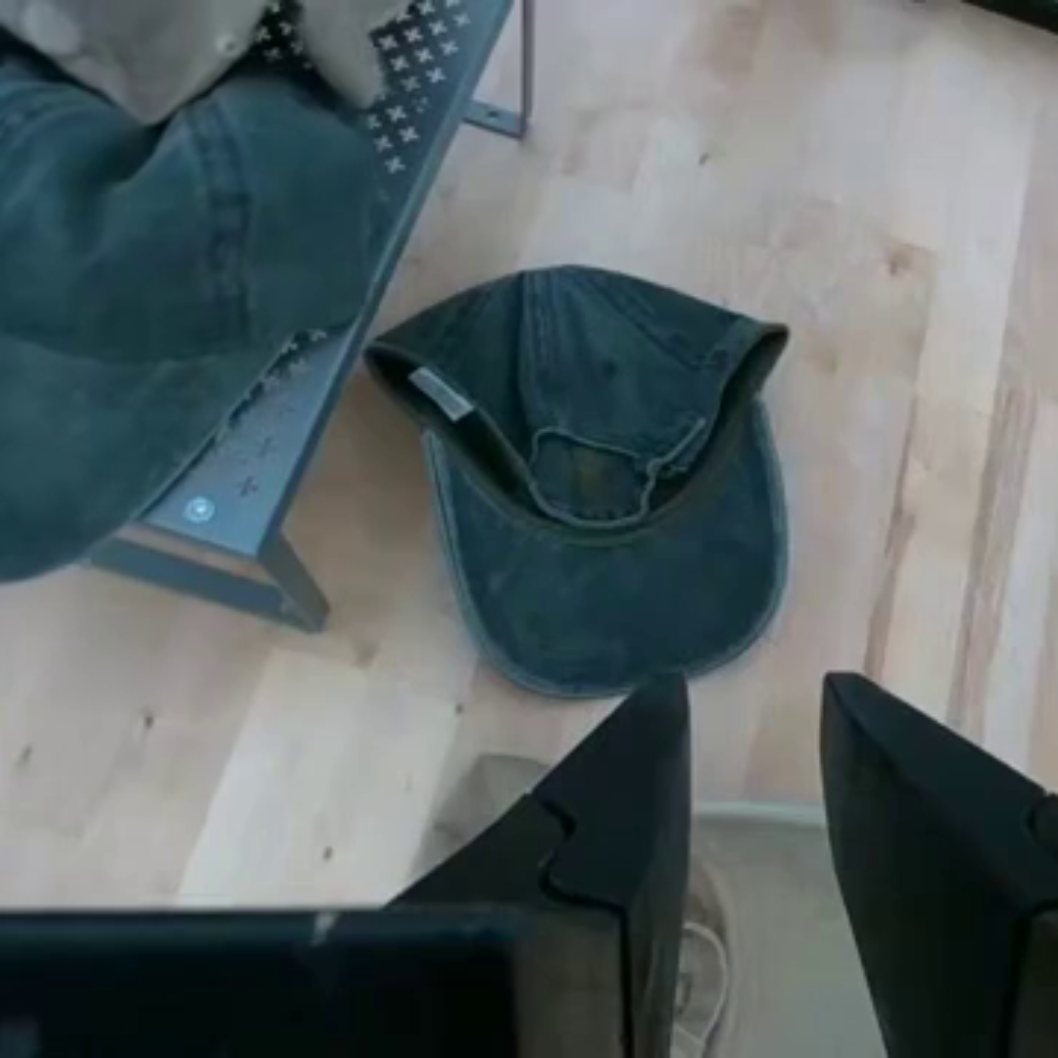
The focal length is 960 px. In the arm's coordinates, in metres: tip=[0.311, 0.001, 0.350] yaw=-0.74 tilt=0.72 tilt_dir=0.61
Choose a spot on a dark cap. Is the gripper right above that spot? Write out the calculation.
Dark cap: at (592, 468)
Going straight down, the gripper lands at: (546, 841)
Offset right in the picture ≈ 0.015 m
Offset up in the picture ≈ 0.181 m
Picture right, in the arm's axes = (cos(yaw), sin(yaw)) = (cos(-0.74), sin(-0.74)) = (0.738, -0.674)
Picture up, in the arm's axes = (-sin(yaw), cos(yaw)) = (0.674, 0.738)
Move = offset right × picture right + offset up × picture up = 0.015 × (0.738, -0.674) + 0.181 × (0.674, 0.738) = (0.133, 0.123) m
New position = tip + move = (0.311, 0.001) + (0.133, 0.123) = (0.444, 0.124) m
Distance to move = √(0.133² + 0.123²) = 0.181 m
Lined up (within 0.02 m)? 0.181 ≥ 0.02, so no
